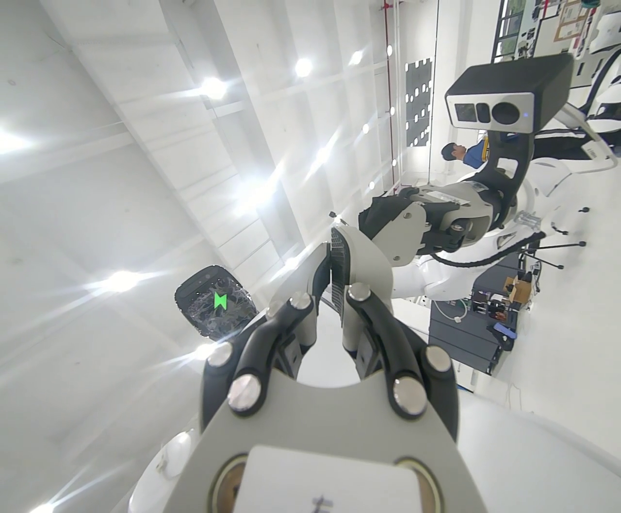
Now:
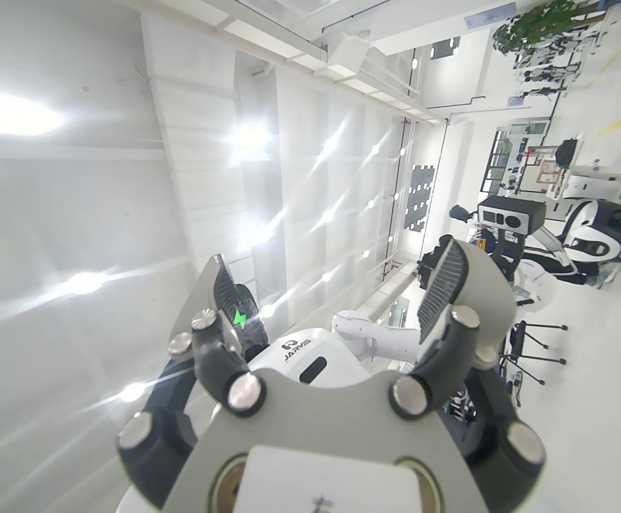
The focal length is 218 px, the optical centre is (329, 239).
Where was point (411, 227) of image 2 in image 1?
[415, 143]
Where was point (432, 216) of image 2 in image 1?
[436, 123]
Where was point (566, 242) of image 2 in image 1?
[591, 112]
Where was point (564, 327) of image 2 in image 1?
[586, 209]
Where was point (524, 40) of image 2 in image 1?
out of view
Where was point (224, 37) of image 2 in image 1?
out of view
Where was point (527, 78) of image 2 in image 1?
out of view
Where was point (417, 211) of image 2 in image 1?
[419, 122]
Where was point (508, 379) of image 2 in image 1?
[527, 270]
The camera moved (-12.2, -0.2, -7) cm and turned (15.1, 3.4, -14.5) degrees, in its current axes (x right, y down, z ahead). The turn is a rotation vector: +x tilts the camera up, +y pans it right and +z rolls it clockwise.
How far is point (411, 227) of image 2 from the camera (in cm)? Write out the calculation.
Same point in image 1: (415, 143)
Lens distortion: small
Corrected for the turn = (415, 143) rotated by (-15.1, -3.4, 14.5) degrees = (408, 227)
Parallax in x = 408 - 411 = -3 px, too small to triangulate
Depth by eye ≈ 859.8 cm
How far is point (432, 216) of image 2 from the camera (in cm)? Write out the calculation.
Same point in image 1: (436, 123)
Lens distortion: small
Corrected for the turn = (436, 123) rotated by (-15.1, -3.4, 14.5) degrees = (429, 215)
Parallax in x = 429 - 432 = -3 px, too small to triangulate
Depth by eye ≈ 791.5 cm
